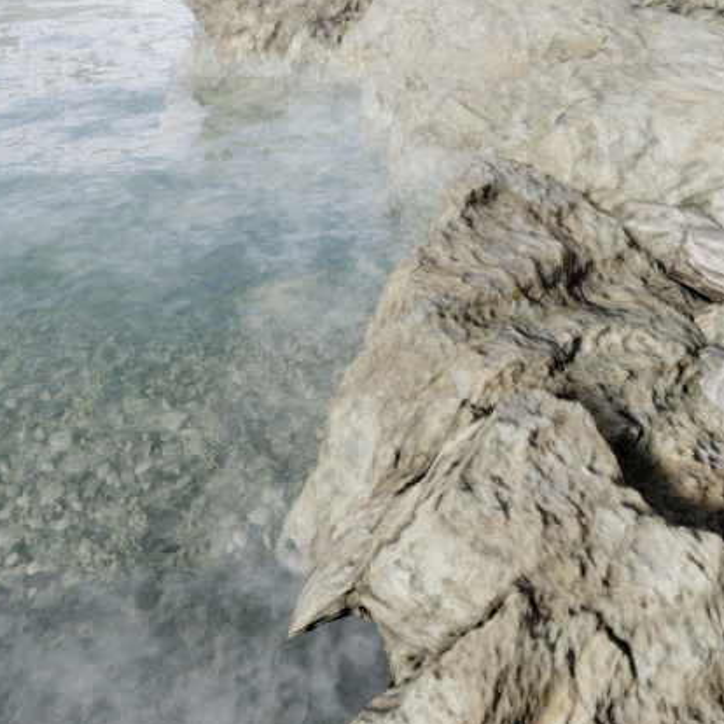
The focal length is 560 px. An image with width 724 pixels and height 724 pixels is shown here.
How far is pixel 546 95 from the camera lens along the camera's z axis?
5.08 metres

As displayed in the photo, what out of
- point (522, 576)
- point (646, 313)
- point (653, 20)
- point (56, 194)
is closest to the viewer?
point (522, 576)

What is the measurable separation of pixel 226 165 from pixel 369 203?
10.3 ft

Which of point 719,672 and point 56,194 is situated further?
point 56,194

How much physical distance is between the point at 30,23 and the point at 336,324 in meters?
23.6

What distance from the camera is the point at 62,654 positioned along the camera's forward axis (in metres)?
3.32

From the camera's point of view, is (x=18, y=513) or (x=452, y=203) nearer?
(x=452, y=203)

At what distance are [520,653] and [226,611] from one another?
2.18 metres

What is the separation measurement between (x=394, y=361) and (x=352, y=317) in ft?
8.99

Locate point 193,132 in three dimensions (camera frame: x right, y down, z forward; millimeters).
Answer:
(-2749, -3742, 8863)

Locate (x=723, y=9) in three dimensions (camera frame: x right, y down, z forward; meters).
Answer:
(3.83, -3.76, 5.95)

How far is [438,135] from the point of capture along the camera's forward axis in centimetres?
647

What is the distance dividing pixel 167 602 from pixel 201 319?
11.7ft

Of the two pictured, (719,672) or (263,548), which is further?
(263,548)

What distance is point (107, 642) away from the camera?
335 centimetres

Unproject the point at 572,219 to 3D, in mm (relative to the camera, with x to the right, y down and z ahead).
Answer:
(1449, -992, 3884)

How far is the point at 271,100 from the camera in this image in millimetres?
9675

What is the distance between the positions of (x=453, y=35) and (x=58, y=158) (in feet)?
25.5

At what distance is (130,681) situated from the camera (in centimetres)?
317

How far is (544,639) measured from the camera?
1.82 meters

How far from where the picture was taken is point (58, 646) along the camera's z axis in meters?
3.36

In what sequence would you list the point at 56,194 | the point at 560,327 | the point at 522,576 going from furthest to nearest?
the point at 56,194 → the point at 560,327 → the point at 522,576

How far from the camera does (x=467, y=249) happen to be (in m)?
3.29
